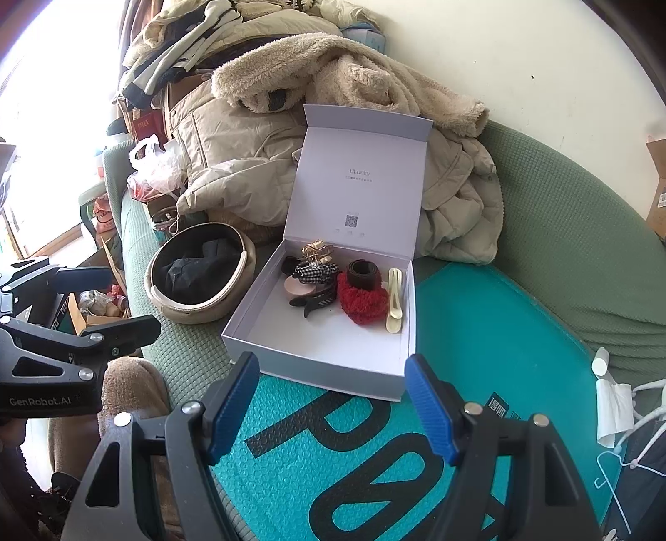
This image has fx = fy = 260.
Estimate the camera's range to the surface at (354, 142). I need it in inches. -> 16.1 inches
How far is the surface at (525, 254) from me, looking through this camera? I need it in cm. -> 47.8 centimetres
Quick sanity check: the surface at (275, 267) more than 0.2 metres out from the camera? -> yes
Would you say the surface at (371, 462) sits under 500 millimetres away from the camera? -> yes
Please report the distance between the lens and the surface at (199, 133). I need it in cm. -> 41.1 centimetres
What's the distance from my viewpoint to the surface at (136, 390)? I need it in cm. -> 23.0 centimetres
